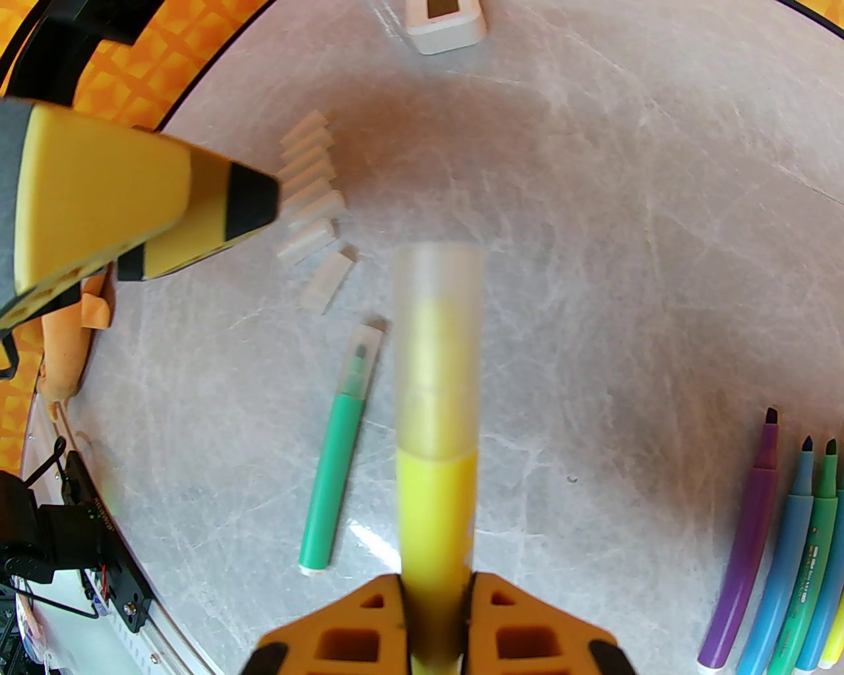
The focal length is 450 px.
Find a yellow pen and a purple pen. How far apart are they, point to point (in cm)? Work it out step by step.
Yellow pen: at (438, 277), depth ~ 6.8 cm
Purple pen: at (760, 490), depth ~ 13.5 cm
Gap in the image plane ~ 15.1 cm
Depth gap = 13.5 - 6.8 = 6.7 cm
Straight-line distance = sqrt(gap in the image plane**2 + depth gap**2) = sqrt(15.1**2 + 6.7**2) = 16.5 cm
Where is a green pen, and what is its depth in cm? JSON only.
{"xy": [347, 409], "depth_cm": 21.5}
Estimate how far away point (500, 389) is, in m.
0.20
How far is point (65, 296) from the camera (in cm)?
11.0
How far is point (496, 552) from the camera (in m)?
0.18
